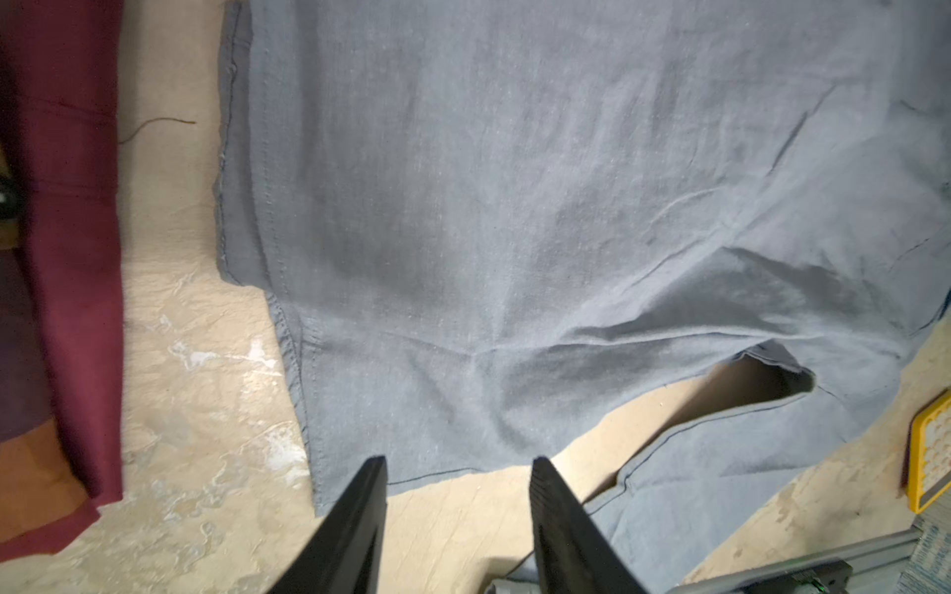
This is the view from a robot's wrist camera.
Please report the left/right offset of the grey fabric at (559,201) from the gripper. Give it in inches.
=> right by 2.0 in
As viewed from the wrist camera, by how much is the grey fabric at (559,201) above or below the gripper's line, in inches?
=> up by 2.1 in
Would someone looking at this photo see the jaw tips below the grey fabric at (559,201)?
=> yes
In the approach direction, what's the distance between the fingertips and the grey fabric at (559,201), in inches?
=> 3.6 in
